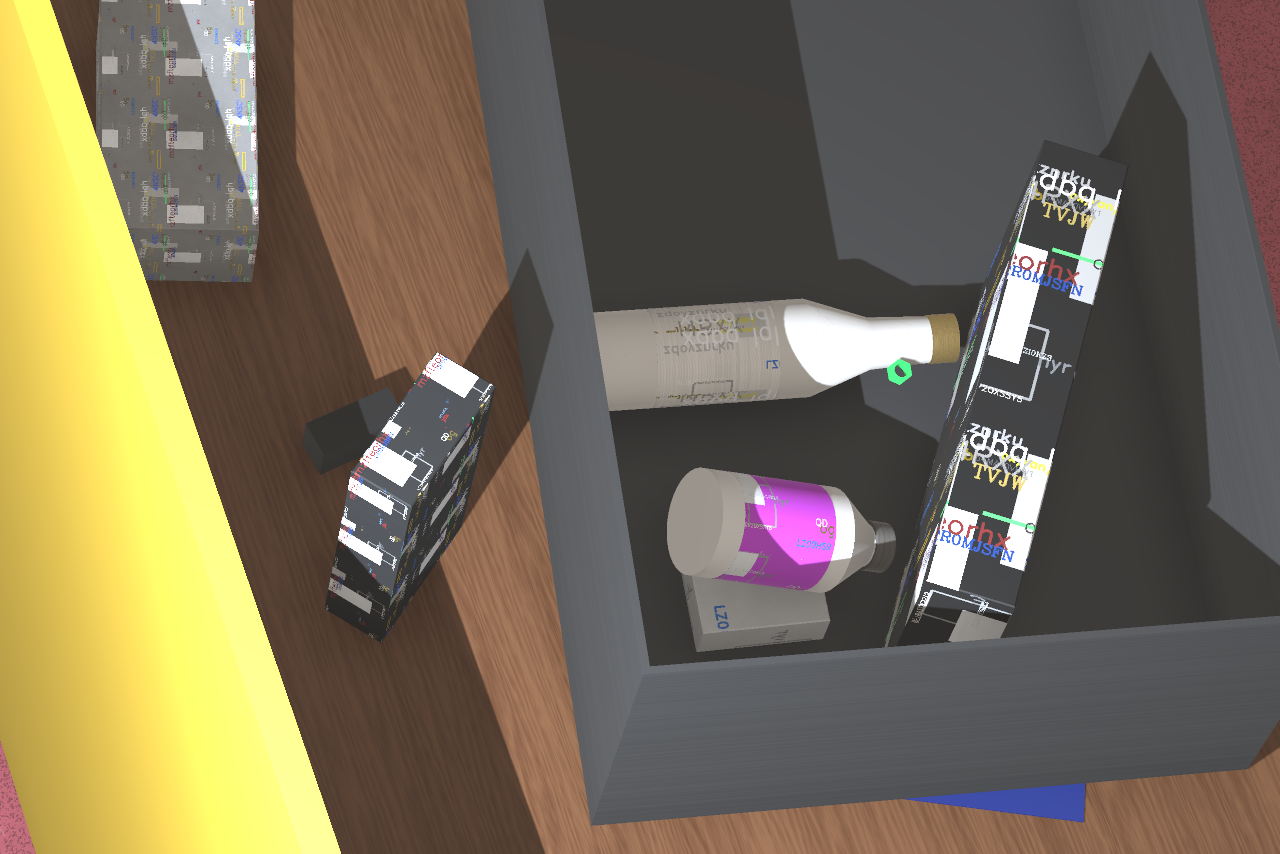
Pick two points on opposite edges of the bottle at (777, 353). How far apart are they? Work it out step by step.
True size ≈ 5.9 cm
Edges: (774, 301), (781, 398)
Size in pixels = sqrt((781 - 774)^2 + (398 - 301)^2) = 97 px
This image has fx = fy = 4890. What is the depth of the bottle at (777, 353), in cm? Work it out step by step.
Depth = focal length * true size / size in pixels = 4890 * 5.9 / 97 = 297.4 cm
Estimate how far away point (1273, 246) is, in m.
4.004
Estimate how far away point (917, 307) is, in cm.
302.9
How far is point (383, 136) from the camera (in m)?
3.036
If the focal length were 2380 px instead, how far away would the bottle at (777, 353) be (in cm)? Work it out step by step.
Depth = focal length * true size / size in pixels = 2380 * 5.9 / 97 = 144.8 cm
